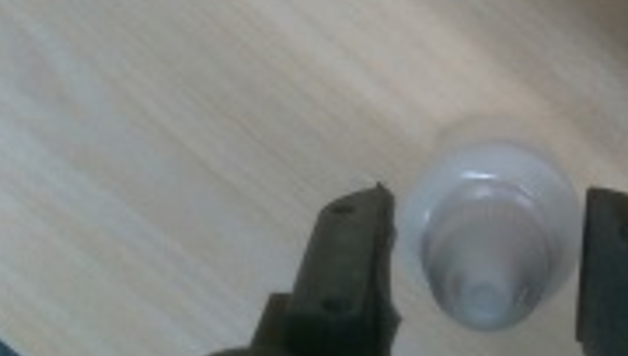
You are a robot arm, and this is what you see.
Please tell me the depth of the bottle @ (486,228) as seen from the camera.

approx. 9.8 centimetres

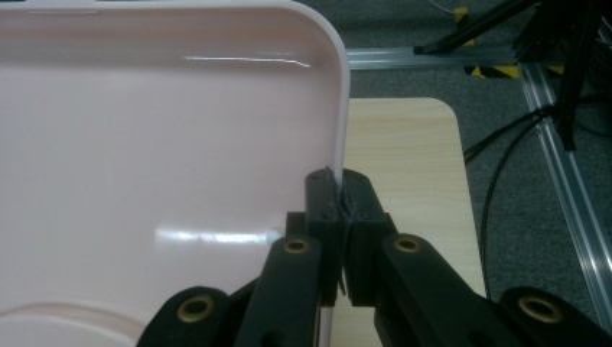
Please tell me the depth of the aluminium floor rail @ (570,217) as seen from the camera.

approx. 82.8 centimetres

